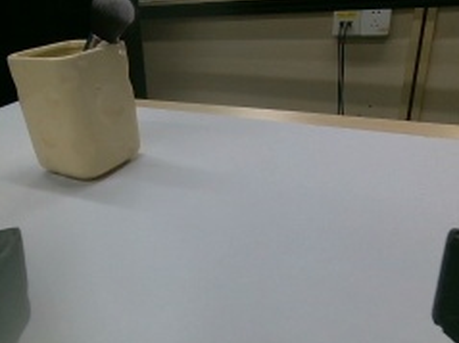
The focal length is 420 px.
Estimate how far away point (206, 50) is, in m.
1.586
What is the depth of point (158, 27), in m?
1.634
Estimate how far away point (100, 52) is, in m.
0.340
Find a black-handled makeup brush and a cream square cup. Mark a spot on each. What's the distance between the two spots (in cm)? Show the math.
Black-handled makeup brush: at (112, 8), depth ≈ 33.5 cm
Cream square cup: at (72, 81), depth ≈ 32.8 cm
Gap in the image plane ≈ 6.8 cm
Depth gap = 33.5 - 32.8 = 0.7 cm
Straight-line distance = sqrt(gap in the image plane^2 + depth gap^2) = sqrt(6.8^2 + 0.7^2) = 6.8 cm
